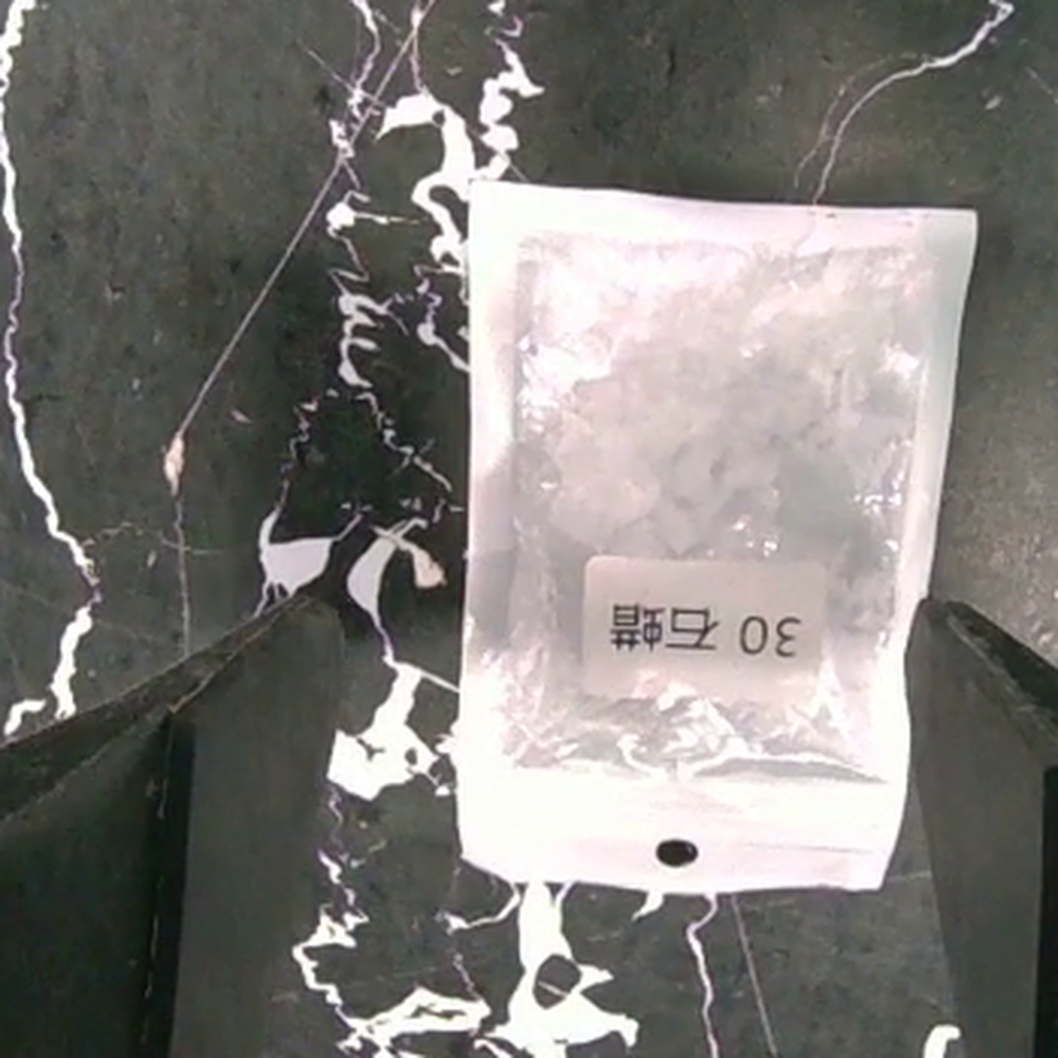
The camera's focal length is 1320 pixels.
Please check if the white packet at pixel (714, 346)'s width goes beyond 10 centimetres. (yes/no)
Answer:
no
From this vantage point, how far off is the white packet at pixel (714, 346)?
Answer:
15.8 centimetres
